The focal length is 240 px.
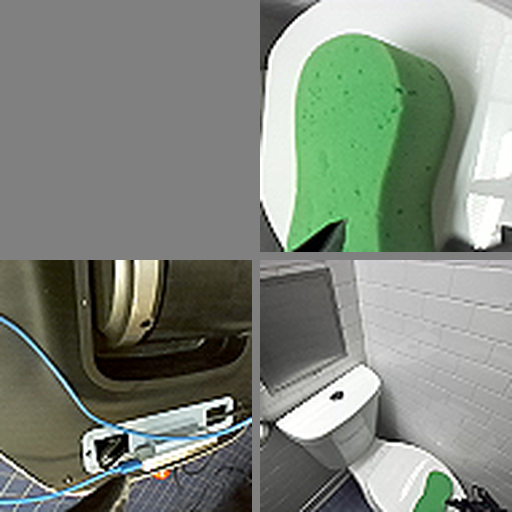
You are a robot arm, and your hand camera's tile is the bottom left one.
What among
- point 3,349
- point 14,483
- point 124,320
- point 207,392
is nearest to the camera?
point 124,320

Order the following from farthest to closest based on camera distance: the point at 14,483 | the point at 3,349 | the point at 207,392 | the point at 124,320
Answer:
1. the point at 14,483
2. the point at 207,392
3. the point at 3,349
4. the point at 124,320

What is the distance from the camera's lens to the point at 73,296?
0.214m

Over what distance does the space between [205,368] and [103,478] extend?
179mm

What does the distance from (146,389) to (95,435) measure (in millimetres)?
76

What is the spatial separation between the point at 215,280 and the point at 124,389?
0.128 metres

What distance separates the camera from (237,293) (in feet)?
0.611

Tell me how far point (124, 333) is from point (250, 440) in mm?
1035

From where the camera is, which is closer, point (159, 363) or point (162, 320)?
point (162, 320)

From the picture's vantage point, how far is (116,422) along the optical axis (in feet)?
0.903

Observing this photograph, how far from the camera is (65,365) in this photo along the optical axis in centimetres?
23.7

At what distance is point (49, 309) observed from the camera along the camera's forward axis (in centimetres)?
22.2

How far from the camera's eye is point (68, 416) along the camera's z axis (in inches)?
10.01

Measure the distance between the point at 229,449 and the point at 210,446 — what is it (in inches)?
27.97

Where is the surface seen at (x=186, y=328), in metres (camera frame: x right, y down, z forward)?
(0.051, -0.049, 0.200)

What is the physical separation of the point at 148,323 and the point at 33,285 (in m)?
0.110

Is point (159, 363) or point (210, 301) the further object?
point (159, 363)

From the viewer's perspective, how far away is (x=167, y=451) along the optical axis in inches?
10.86

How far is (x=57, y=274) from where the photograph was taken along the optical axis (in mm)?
210

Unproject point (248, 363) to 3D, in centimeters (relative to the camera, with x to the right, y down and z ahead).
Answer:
(17.8, -3.4, 33.1)

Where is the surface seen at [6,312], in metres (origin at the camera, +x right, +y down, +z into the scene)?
(-0.098, -0.062, 0.218)

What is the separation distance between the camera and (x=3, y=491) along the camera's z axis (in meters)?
0.616
